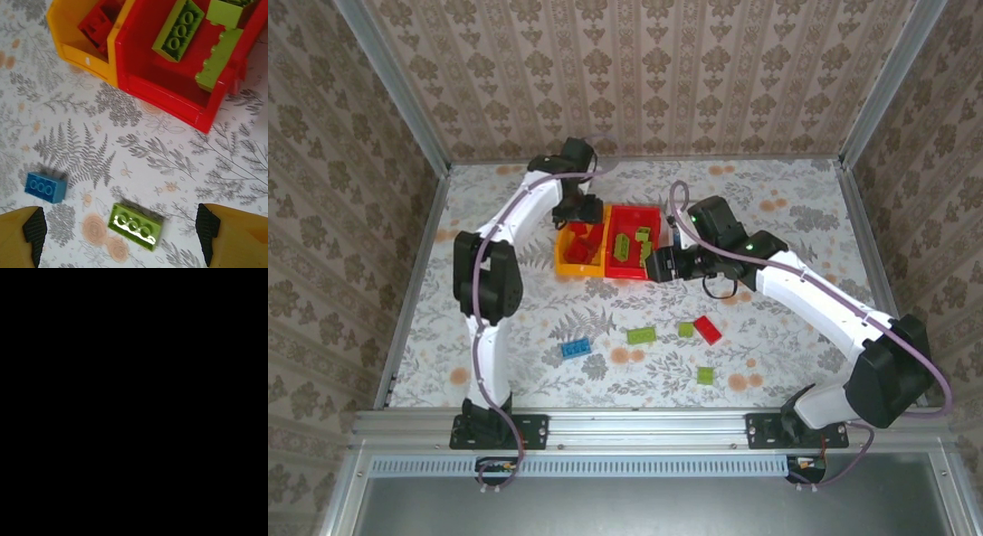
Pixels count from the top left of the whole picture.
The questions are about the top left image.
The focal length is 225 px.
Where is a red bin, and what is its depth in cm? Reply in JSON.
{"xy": [162, 102], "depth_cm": 24.2}
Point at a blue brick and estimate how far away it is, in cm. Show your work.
Position in the image: (46, 187)
Opposite edges: (41, 198), (48, 176)
Apparent size = sqrt((48 - 41)**2 + (198 - 176)**2) = 23 px
Physical size ~ 3.5 cm
Distance from the camera = focal length * physical size / apparent size = 225 * 3.5 / 23 = 34.2 cm
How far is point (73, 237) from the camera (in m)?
0.317
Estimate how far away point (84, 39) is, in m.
0.336
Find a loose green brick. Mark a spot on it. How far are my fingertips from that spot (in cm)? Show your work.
Where the fingertips would meet: at (120, 215), depth ~ 9.3 cm
Loose green brick: at (136, 225), depth ~ 26.5 cm
Forward = object depth - fingertip depth = 26.5 - 9.3 = 17.2 cm
Right of the fingertips ~ 2.1 cm
Down from the fingertips ~ 7.7 cm
Total distance = sqrt(forward**2 + right**2 + down**2) = sqrt(17.2**2 + 2.1**2 + 7.7**2) = 19.0 cm
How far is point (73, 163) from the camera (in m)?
0.335
